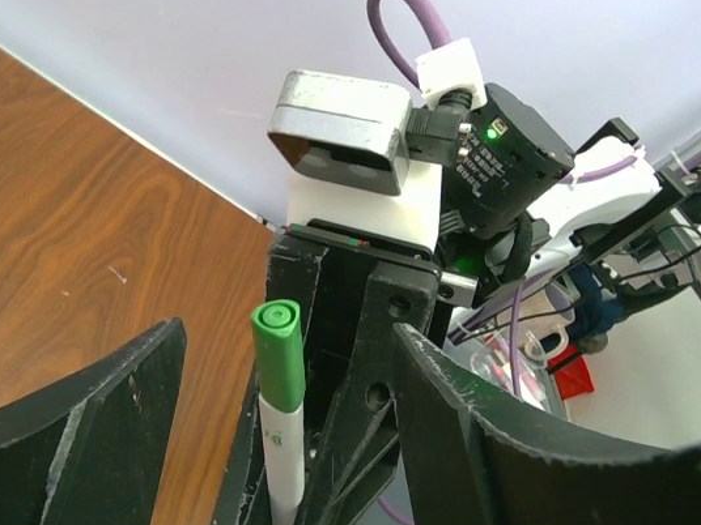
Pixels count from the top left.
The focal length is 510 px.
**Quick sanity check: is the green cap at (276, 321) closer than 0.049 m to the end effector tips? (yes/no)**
yes

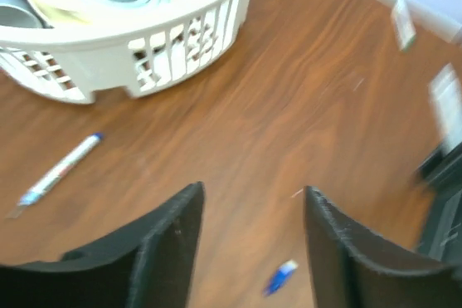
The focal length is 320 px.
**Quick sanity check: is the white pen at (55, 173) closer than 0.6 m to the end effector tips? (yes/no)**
yes

